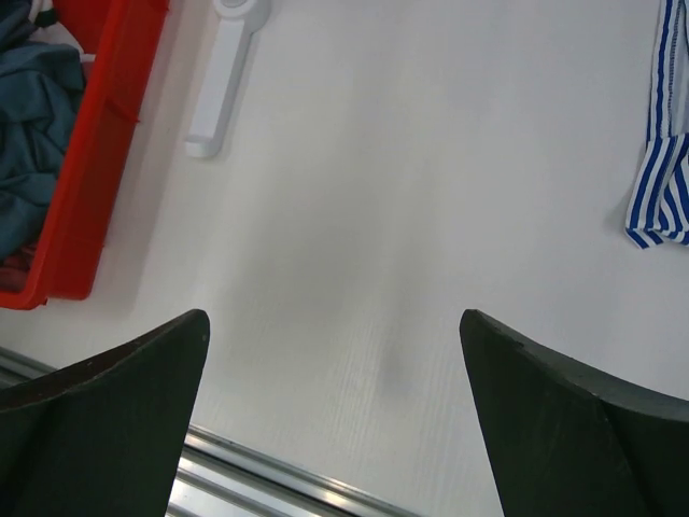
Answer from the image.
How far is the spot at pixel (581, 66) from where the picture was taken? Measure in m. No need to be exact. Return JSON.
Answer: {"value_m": 0.38}
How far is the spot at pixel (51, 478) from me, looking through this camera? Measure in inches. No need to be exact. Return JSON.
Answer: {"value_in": 3}
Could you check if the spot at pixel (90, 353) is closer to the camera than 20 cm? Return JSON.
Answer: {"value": false}
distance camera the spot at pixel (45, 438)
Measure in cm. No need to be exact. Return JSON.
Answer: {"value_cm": 7}
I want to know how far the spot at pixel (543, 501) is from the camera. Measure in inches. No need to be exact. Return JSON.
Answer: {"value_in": 4}
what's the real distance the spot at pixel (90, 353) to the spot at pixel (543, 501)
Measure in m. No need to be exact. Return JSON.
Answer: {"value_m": 0.45}
